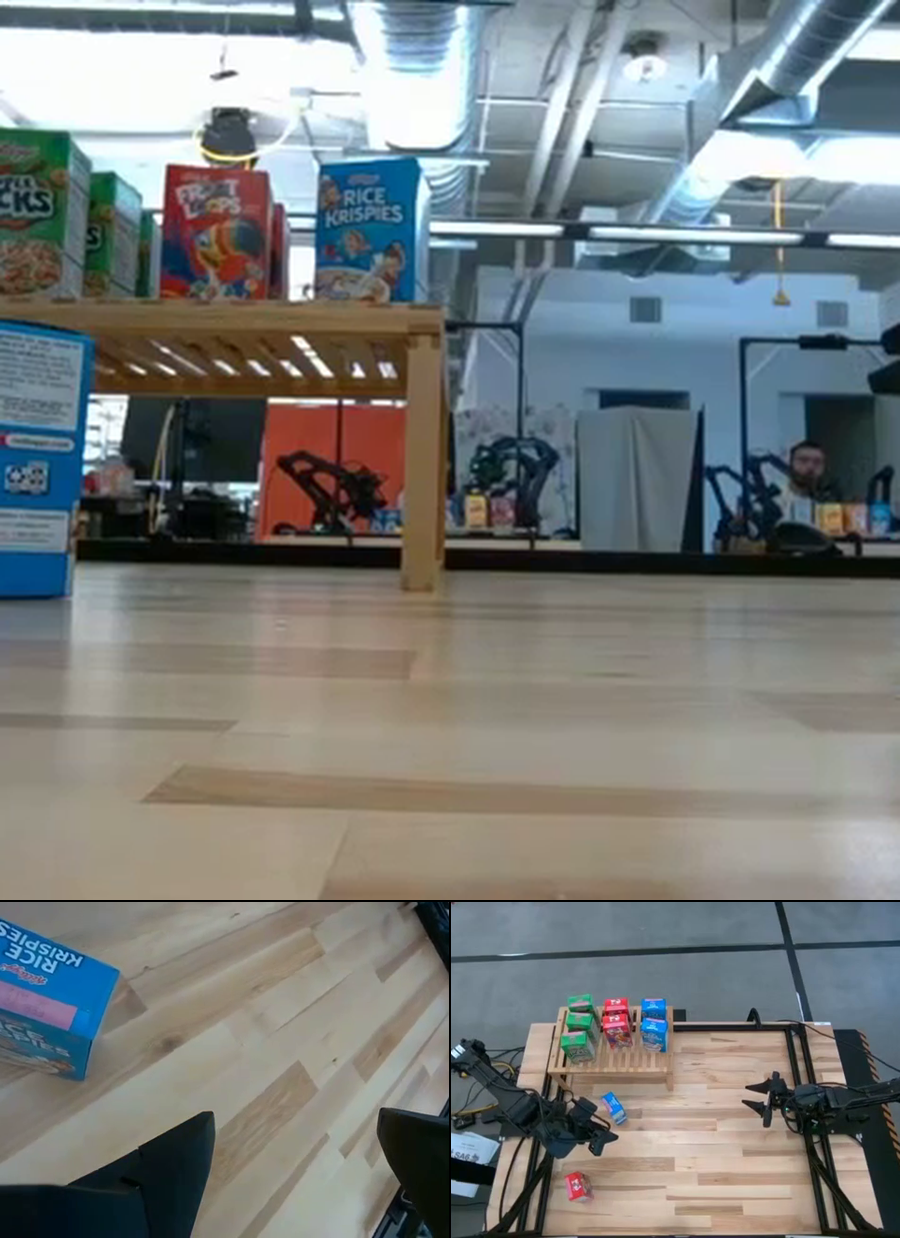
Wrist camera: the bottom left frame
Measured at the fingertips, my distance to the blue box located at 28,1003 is 0.123 meters.
